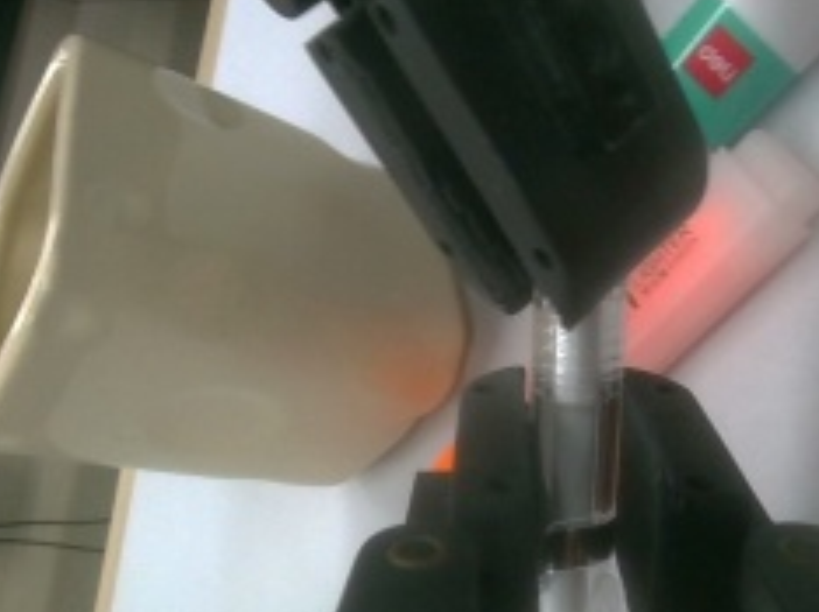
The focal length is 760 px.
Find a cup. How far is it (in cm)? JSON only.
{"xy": [194, 281], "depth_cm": 15.7}
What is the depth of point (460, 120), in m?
0.074
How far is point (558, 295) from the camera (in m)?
0.085
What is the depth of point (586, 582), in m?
0.092
